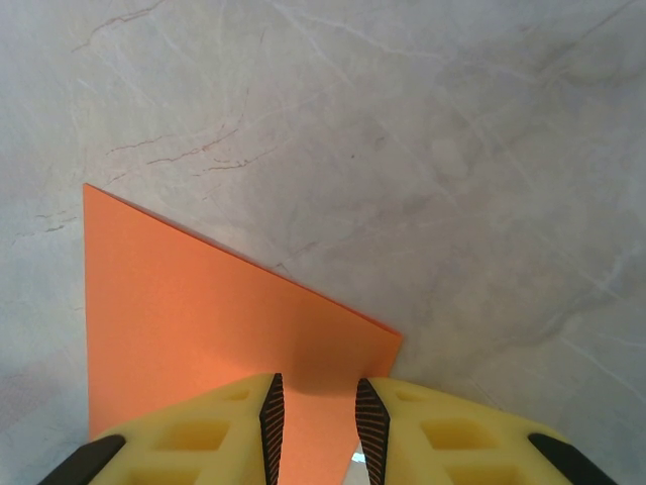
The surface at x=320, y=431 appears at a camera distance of 4.0 inches.
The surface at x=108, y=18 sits 3.5 inches from the camera.
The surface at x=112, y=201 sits 4.2 inches from the camera.
